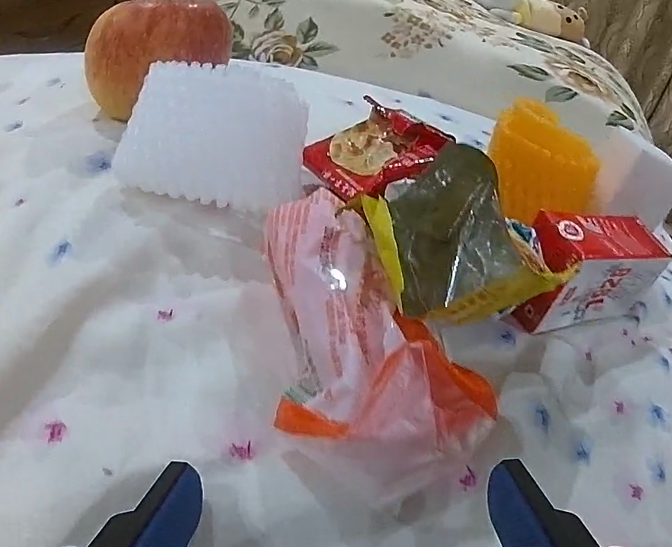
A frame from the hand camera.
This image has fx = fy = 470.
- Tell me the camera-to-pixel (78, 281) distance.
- about 16 cm
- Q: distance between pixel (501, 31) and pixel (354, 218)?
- about 101 cm
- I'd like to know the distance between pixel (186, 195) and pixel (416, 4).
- about 93 cm
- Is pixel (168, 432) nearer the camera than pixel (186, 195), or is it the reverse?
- pixel (168, 432)
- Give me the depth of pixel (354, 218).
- about 14 cm
